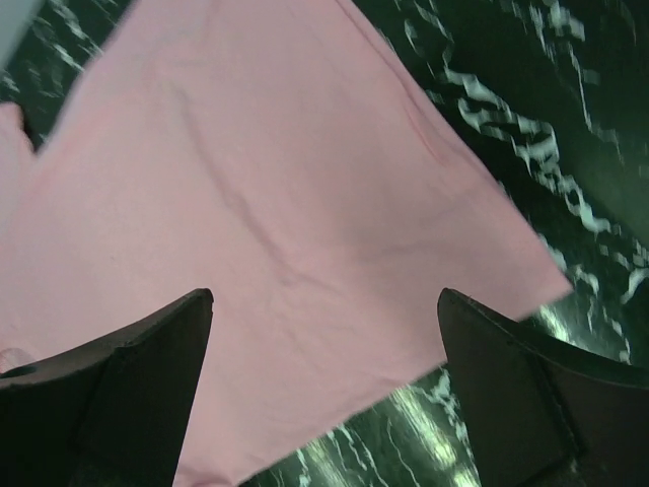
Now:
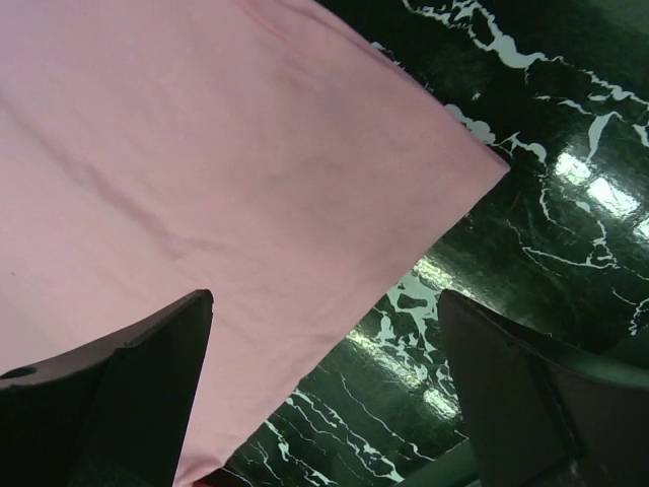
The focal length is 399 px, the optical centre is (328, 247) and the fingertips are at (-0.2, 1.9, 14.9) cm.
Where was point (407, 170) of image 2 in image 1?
[501, 268]
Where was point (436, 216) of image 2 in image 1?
[515, 305]
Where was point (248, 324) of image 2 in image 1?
[323, 355]
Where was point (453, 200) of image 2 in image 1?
[531, 298]
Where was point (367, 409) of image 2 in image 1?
[401, 456]
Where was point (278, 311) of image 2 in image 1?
[355, 350]
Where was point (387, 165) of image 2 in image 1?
[488, 261]
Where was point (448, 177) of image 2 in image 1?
[532, 281]
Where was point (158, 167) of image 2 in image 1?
[302, 214]
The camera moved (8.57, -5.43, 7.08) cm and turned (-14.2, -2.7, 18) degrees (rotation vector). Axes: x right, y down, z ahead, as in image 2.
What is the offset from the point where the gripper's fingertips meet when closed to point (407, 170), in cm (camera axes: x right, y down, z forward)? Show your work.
In image 1: (501, 268)
Lens distortion: small
Corrected for the turn = (501, 268) rotated by (14.2, 2.7, -18) degrees = (512, 108)
Disparity in x = 512 - 407 = 105 px
Pixels from centre = 512 - 328 = 184 px
Depth = (focal length * move right - pixels from centre * move ahead) / disparity = (399 * 8.57 - 184 * 7.08) / 105 = (3419.43 - 1302.72) / 105 = 2116.71 / 105 = 20.2 cm
Right of the camera = (x - centre x) * depth / focal length = (407 - 328) * 20.2 / 399 = 4.0 cm
Down from the camera = (y - centre y) * depth / focal length = (170 - 247) * 20.2 / 399 = -3.9 cm
Offset = (right, down, depth) - fingertips = (4.0, -3.9, 20.2) - (-0.2, 1.9, 14.9) = (4.2, -5.8, 5.3) cm
Between the fingers? no
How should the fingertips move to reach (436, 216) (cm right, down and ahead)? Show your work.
In image 1: (515, 305)
Lens distortion: small
Corrected for the turn = (515, 305) rotated by (14.2, 2.7, -18) degrees = (534, 141)
Disparity in x = 534 - 436 = 98 px
Pixels from centre = 534 - 328 = 206 px
Depth = (focal length * move right - pixels from centre * move ahead) / disparity = (399 * 8.57 - 206 * 7.08) / 98 = (3419.43 - 1458.48) / 98 = 1960.95 / 98 = 20.0 cm
Right of the camera = (x - centre x) * depth / focal length = (436 - 328) * 20.0 / 399 = 5.4 cm
Down from the camera = (y - centre y) * depth / focal length = (216 - 247) * 20.0 / 399 = -1.6 cm
Offset = (right, down, depth) - fingertips = (5.4, -1.6, 20.0) - (-0.2, 1.9, 14.9) = (5.6, -3.5, 5.1) cm
Between the fingers? no
